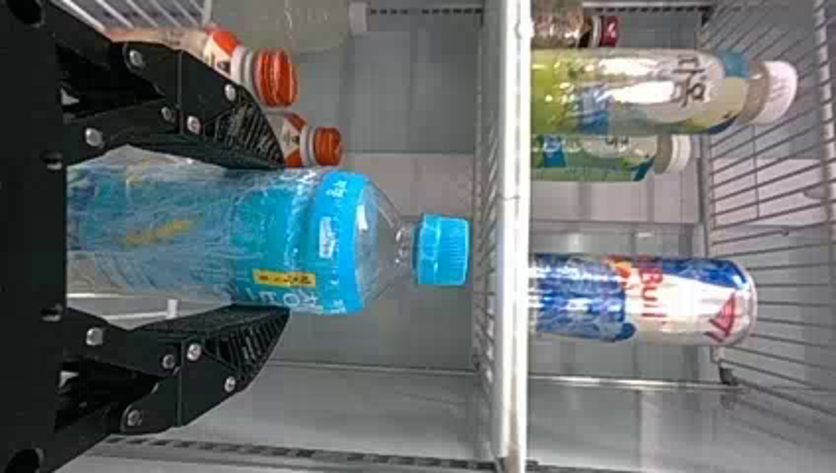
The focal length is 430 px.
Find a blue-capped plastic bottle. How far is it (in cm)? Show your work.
Pixel: (290, 239)
Edge pixels: (265, 304), (269, 174)
Span in pixels = sqrt((269 - 265)^2 + (304 - 174)^2) = 130 px
Physical span: about 5.6 cm
Depth = focal length * physical span / span in pixels = 430 * 5.6 / 130 = 18.5 cm
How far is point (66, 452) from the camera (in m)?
0.09
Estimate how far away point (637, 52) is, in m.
0.27
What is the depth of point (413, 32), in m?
0.59
